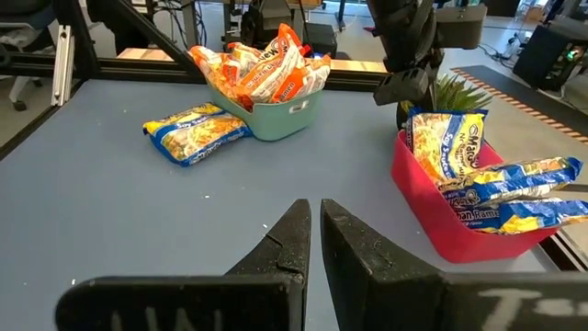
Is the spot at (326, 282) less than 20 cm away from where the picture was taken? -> No
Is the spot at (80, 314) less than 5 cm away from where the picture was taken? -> Yes
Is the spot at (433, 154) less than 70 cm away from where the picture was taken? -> Yes
